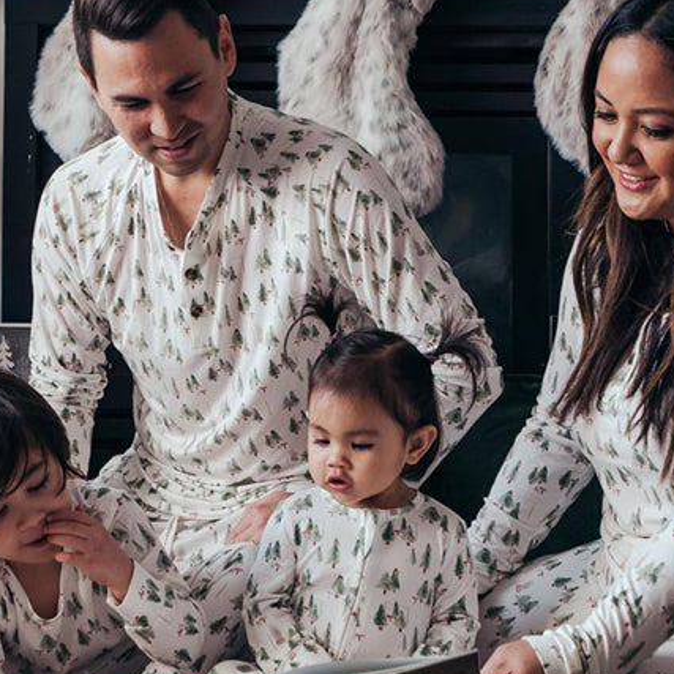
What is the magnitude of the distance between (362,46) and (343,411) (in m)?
1.32

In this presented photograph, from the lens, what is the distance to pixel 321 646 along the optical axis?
1546mm

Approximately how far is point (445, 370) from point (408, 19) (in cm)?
113

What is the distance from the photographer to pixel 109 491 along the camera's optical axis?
5.18 ft

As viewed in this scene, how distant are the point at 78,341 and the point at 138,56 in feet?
1.42

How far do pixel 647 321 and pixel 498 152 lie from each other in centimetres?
136

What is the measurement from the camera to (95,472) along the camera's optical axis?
2749mm

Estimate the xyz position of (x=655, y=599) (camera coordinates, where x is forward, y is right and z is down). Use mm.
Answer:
(1270, 269, 222)

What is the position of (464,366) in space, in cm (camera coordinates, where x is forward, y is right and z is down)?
(175, 15, 4)

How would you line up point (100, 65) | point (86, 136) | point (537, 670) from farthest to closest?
point (86, 136)
point (100, 65)
point (537, 670)

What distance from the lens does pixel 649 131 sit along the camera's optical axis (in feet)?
4.60

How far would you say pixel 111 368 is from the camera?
9.02ft

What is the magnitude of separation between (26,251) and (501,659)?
5.63 ft

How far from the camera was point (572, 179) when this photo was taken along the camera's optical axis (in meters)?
2.81

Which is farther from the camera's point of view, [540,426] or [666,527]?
[540,426]

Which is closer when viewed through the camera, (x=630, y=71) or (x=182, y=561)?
(x=630, y=71)

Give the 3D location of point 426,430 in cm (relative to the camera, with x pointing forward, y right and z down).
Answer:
(157, 9, 10)

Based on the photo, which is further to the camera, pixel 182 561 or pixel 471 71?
pixel 471 71

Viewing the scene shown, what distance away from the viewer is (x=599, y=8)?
271 centimetres

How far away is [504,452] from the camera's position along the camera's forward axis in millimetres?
2435

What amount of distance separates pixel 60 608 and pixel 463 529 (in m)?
0.44

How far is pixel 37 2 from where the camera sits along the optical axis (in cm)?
278

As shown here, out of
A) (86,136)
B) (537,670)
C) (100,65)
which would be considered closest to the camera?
(537,670)
